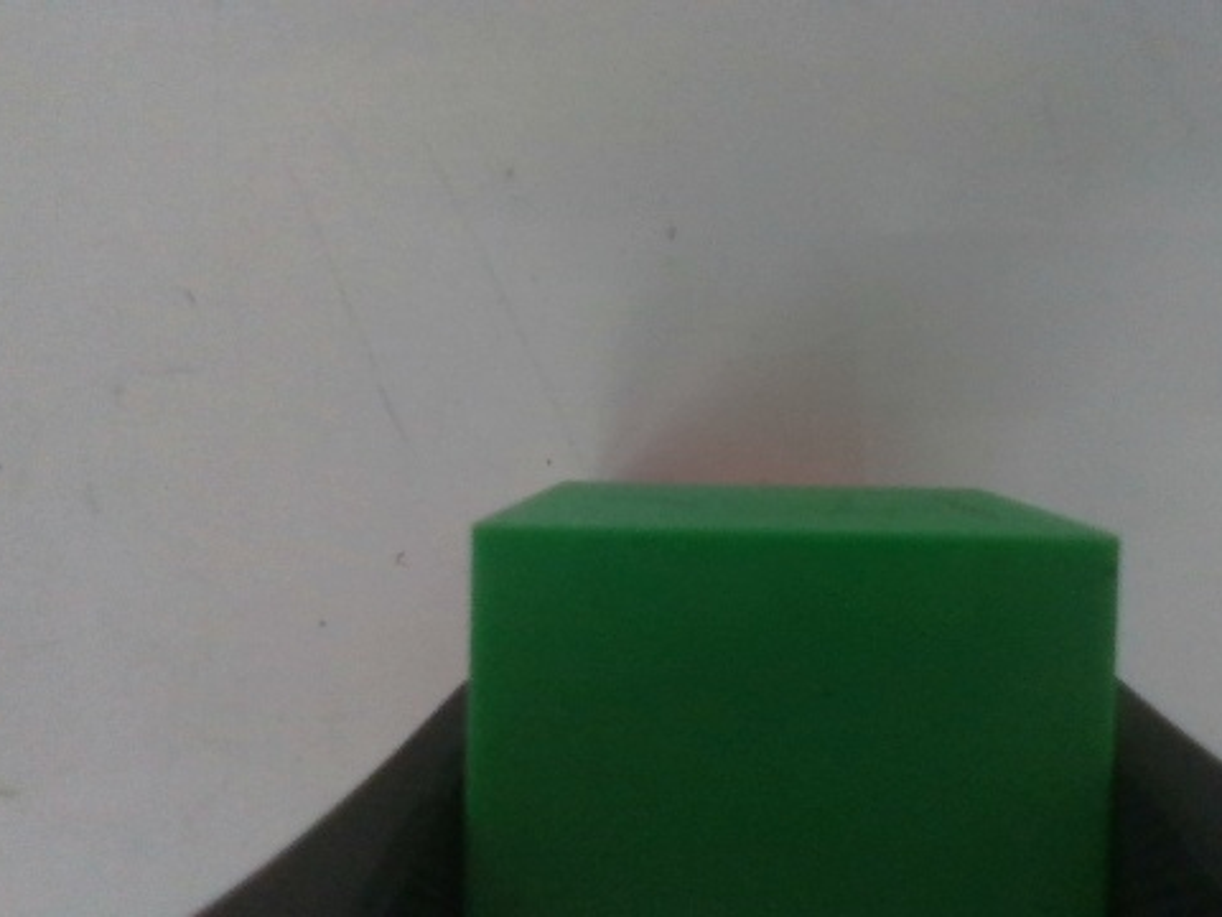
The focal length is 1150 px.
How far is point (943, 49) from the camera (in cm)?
20.0
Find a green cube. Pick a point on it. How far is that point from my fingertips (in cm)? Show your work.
Where the fingertips would meet: pixel (787, 741), depth ≈ 11.9 cm
Green cube: pixel (793, 689), depth ≈ 9.3 cm
Ahead = object depth - fingertip depth = 9.3 - 11.9 = -2.6 cm
Right of the fingertips ≈ 0.0 cm
Down from the fingertips ≈ -1.0 cm
Distance = √(ahead² + right² + down²) = √((-2.6)² + 0.0² + (-1.0)²) = 2.8 cm
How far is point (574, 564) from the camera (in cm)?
9.2
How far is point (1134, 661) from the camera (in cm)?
20.0
